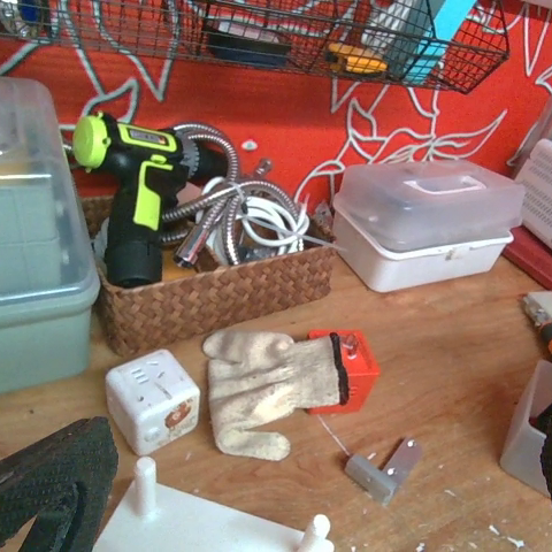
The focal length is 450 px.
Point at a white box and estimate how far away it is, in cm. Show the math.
Location: (151, 391)
Endpoints: (132, 361), (175, 438)
Size in the image = sqrt((175 - 132)^2 + (438 - 361)^2) = 88 px
Physical size: about 7.4 cm
Distance = focal length * physical size / size in the image = 450 * 7.4 / 88 = 37.8 cm
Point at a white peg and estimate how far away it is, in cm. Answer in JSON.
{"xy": [317, 531], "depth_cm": 28.0}
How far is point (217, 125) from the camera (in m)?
0.572
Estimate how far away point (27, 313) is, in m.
0.326
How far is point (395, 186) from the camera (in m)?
0.592
